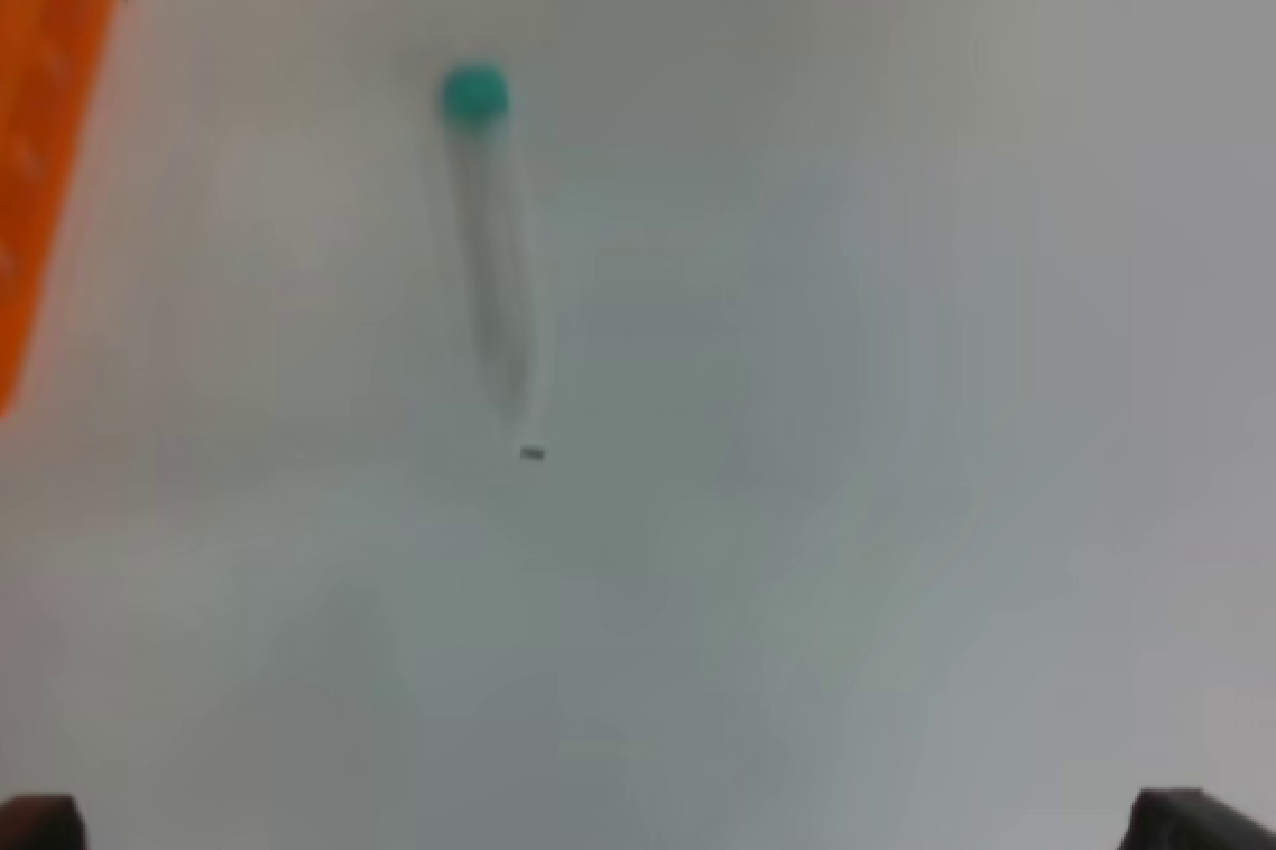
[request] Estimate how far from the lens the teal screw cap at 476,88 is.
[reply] 45.0 cm
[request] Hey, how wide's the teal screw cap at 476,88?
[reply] 2.2 cm
